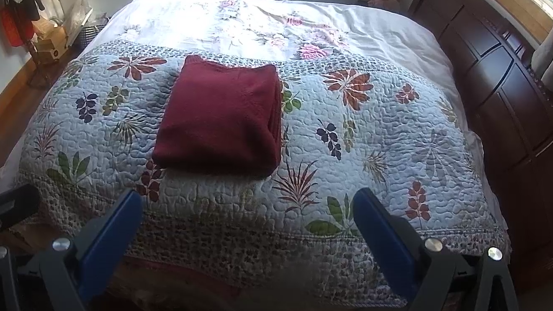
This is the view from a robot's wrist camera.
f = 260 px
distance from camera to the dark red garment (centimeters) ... 46.8
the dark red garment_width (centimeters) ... 23.4
